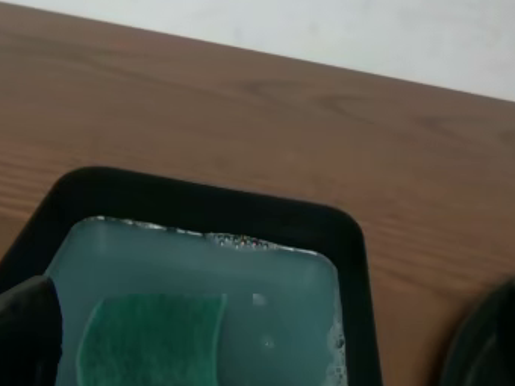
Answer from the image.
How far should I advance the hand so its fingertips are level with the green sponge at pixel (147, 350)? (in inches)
About 3.4 inches
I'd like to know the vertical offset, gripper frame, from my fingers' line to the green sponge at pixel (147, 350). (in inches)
Down 4.6 inches
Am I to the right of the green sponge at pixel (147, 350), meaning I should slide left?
Yes
